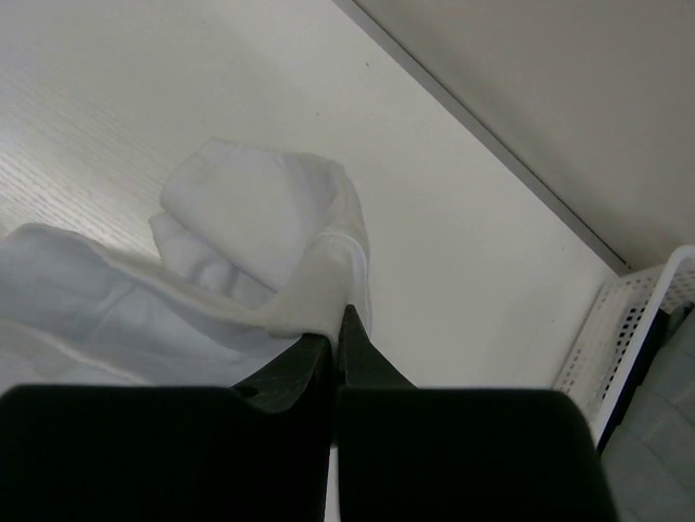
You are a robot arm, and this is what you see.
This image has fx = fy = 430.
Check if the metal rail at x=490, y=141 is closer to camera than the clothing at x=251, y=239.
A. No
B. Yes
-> A
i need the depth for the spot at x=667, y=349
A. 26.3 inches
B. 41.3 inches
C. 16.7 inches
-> C
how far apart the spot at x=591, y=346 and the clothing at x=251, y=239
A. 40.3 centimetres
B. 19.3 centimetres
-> A
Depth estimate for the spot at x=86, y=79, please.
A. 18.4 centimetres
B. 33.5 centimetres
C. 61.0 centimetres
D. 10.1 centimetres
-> B
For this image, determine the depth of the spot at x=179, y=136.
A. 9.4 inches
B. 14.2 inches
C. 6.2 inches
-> B
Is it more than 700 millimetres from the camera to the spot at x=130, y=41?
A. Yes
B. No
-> B
